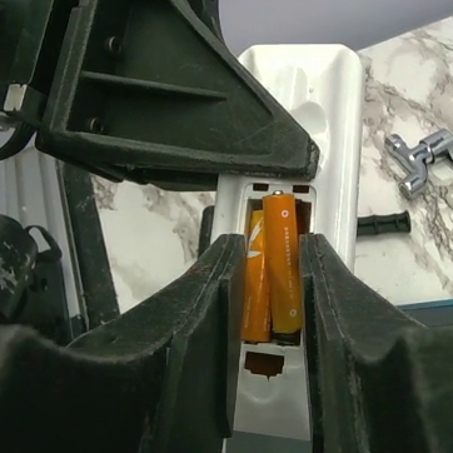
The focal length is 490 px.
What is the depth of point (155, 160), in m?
0.158
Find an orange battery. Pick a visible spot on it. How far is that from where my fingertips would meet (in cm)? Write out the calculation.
Where the fingertips would meet: pixel (272, 246), depth ≈ 14.9 cm
Orange battery: pixel (257, 285), depth ≈ 15.4 cm
Ahead = object depth − fingertip depth = 15.4 − 14.9 = 0.5 cm
Right of the fingertips ≈ -0.5 cm
Down from the fingertips ≈ 1.3 cm
Straight-line distance = √(ahead² + right² + down²) = √(0.5² + (-0.5)² + 1.3²) = 1.5 cm
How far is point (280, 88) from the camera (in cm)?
16.9
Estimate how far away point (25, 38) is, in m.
0.166
